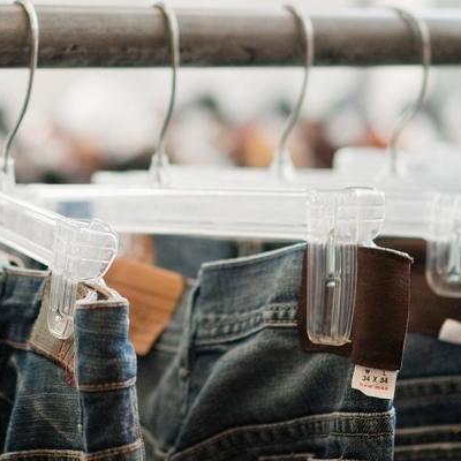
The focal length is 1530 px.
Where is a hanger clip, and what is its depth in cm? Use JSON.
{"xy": [338, 257], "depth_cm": 84.4}
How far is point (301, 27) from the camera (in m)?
0.974
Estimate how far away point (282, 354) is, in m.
0.890
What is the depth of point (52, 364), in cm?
86.3
